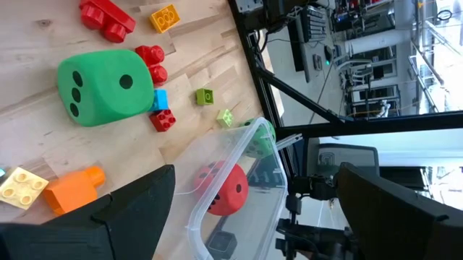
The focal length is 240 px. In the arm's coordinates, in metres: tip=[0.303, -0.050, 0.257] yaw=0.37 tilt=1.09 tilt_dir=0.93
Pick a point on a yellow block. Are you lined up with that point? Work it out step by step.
Yellow block: at (23, 186)
Spot straight below the gripper: (32, 168)
Error right in the picture ≈ -0.011 m
Error up in the picture ≈ -0.017 m
Picture right, in the arm's axes = (cos(yaw), sin(yaw)) = (cos(0.37), sin(0.37)) = (0.932, 0.362)
Picture up, in the arm's axes = (-sin(yaw), cos(yaw)) = (-0.362, 0.932)
Move = error right × picture right + error up × picture up = -0.011 × (0.932, 0.362) + (-0.017) × (-0.362, 0.932) = (-0.004, -0.020) m
Goal = tip + move = (0.303, -0.050) + (-0.004, -0.020) = (0.299, -0.070) m
Length of the move = √((-0.004)² + (-0.020)²) = 0.02040 m
Lined up (within 0.02 m)? 0.02040 ≥ 0.02, so no
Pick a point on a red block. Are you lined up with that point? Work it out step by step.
Red block: at (163, 120)
Spot straight below the gripper: (32, 168)
Error right in the picture ≈ 0.160 m
Error up in the picture ≈ 0.077 m
Picture right, in the arm's axes = (cos(yaw), sin(yaw)) = (cos(0.37), sin(0.37)) = (0.932, 0.362)
Picture up, in the arm's axes = (-sin(yaw), cos(yaw)) = (-0.362, 0.932)
Move = error right × picture right + error up × picture up = 0.160 × (0.932, 0.362) + 0.077 × (-0.362, 0.932) = (0.121, 0.130) m
Goal = tip + move = (0.303, -0.050) + (0.121, 0.130) = (0.424, 0.080) m
Length of the move = √(0.121² + 0.130²) = 0.178 m
Lined up (within 0.02 m)? 0.178 ≥ 0.02, so no
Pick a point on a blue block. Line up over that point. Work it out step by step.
Blue block: at (160, 102)
Spot straight below the gripper: (32, 168)
Error right in the picture ≈ 0.143 m
Error up in the picture ≈ 0.102 m
Picture right, in the arm's axes = (cos(yaw), sin(yaw)) = (cos(0.37), sin(0.37)) = (0.932, 0.362)
Picture up, in the arm's axes = (-sin(yaw), cos(yaw)) = (-0.362, 0.932)
Move = error right × picture right + error up × picture up = 0.143 × (0.932, 0.362) + 0.102 × (-0.362, 0.932) = (0.096, 0.147) m
Goal = tip + move = (0.303, -0.050) + (0.096, 0.147) = (0.399, 0.097) m
Length of the move = √(0.096² + 0.147²) = 0.176 m
Lined up already (within 0.02 m)? 0.176 ≥ 0.02, so no
